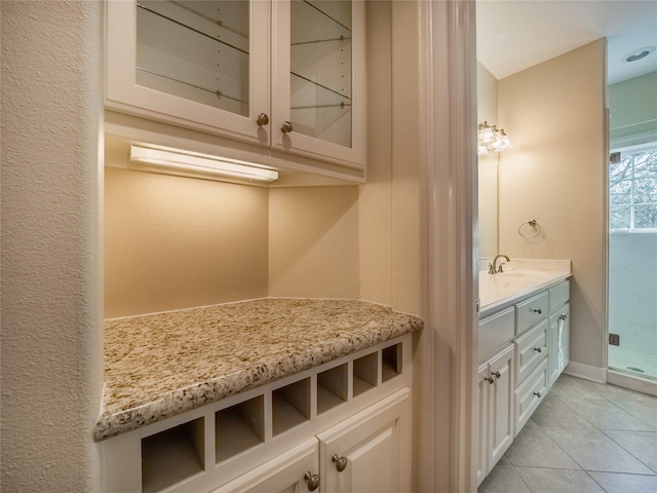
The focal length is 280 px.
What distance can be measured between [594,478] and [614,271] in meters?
1.84

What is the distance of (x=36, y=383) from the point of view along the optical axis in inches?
13.0

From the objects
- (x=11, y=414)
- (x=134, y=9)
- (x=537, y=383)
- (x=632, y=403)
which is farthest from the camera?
(x=632, y=403)

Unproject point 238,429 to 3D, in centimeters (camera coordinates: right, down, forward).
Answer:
(-19, 38, 59)

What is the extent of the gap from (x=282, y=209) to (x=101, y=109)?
741mm

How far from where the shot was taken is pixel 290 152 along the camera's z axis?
810mm

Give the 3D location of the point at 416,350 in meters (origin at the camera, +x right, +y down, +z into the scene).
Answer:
(0.27, 0.32, 0.87)

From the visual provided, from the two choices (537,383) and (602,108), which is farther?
(602,108)

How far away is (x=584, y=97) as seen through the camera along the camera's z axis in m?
2.17

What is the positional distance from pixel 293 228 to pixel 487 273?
173cm

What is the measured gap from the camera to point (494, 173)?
8.31 feet

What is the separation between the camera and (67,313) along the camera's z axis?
1.15 ft

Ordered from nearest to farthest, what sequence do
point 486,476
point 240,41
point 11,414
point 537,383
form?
point 11,414
point 240,41
point 486,476
point 537,383

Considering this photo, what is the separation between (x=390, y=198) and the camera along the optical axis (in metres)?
0.94

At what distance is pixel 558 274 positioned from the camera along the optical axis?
2098mm

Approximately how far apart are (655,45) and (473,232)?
2673 millimetres

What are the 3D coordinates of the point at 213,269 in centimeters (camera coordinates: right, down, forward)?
(-41, 8, 101)

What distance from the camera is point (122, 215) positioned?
0.83m

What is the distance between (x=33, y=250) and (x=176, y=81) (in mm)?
529

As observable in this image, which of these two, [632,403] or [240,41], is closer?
[240,41]

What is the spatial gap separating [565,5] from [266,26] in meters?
2.14

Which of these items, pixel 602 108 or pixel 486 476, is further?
pixel 602 108

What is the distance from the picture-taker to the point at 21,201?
33cm
